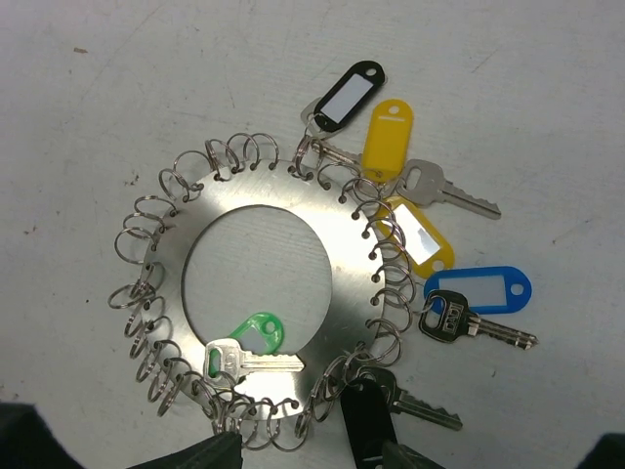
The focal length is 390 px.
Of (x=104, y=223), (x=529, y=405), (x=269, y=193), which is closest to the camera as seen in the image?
(x=529, y=405)

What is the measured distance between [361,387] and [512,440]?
0.227 ft

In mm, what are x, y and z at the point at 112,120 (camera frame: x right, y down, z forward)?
(-125, -71, 240)

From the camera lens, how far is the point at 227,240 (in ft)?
0.69

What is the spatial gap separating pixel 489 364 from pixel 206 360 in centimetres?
14.0

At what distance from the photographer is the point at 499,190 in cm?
18.5

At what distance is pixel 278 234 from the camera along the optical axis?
0.675 feet

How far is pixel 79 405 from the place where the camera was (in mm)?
216

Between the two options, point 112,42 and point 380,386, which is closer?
point 380,386

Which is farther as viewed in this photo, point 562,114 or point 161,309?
point 161,309

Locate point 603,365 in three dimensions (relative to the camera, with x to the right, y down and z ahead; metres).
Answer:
(0.127, 0.058, 0.165)

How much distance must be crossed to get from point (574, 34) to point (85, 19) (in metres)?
0.30

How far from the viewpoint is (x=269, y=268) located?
0.669 feet

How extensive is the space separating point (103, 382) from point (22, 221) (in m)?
0.12

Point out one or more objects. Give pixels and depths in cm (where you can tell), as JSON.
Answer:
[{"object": "green key", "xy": [256, 337], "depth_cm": 19.8}, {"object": "black tag", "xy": [366, 420], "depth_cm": 17.2}, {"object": "keyring", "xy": [332, 244]}]

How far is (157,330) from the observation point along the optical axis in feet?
0.69

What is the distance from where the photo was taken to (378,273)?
0.622 feet

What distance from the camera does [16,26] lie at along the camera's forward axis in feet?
0.89
